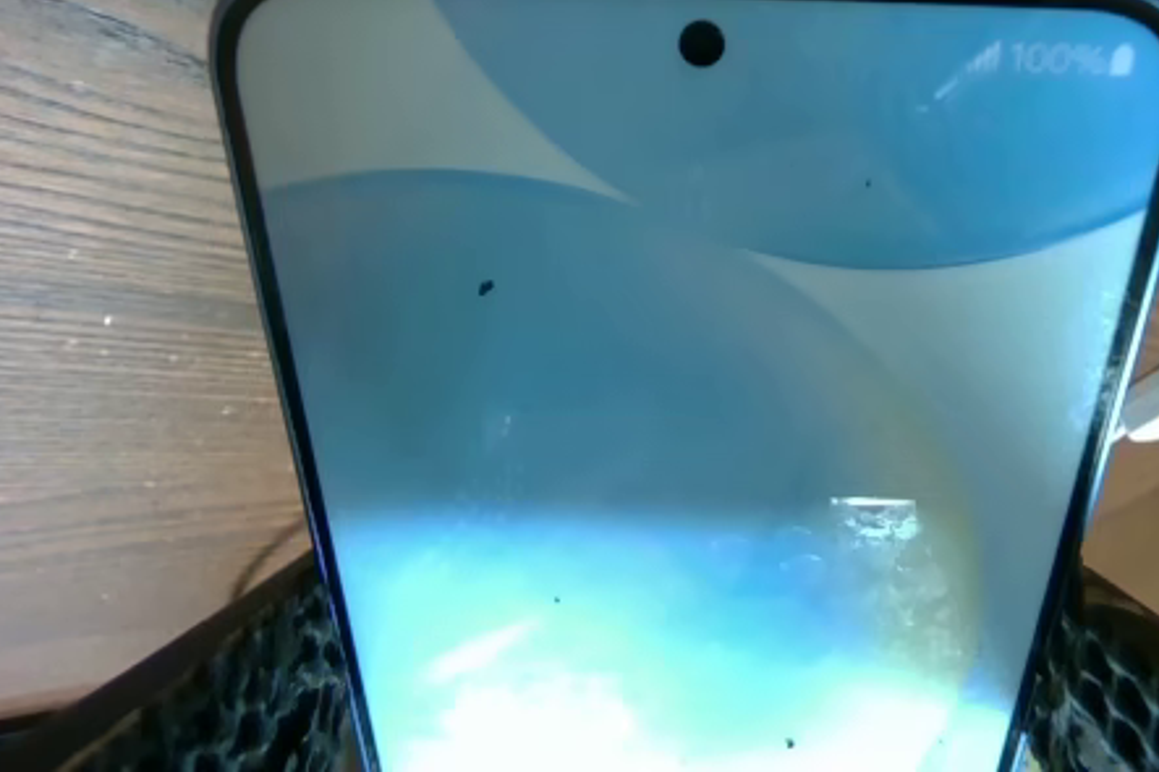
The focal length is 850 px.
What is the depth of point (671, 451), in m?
0.078
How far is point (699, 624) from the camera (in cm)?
8.7
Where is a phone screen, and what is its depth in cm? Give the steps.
Location: (707, 354)
Edge pixels: (276, 361), (1134, 361)
Size in pixels = 1134 − 276 = 858 px
True size ≈ 7.5 cm
Distance = focal length × true size ÷ size in pixels = 850 × 7.5 ÷ 858 = 7.4 cm
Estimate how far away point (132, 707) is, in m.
0.061
